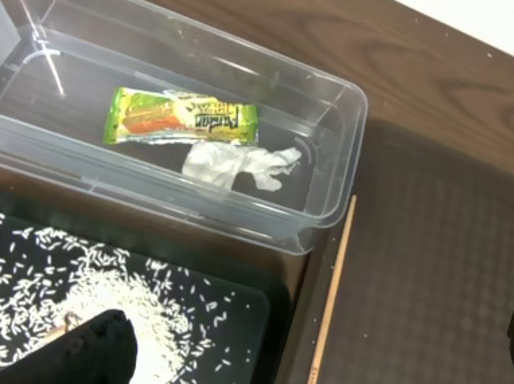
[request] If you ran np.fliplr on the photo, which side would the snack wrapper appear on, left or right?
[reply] Right
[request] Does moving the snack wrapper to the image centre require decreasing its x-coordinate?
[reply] No
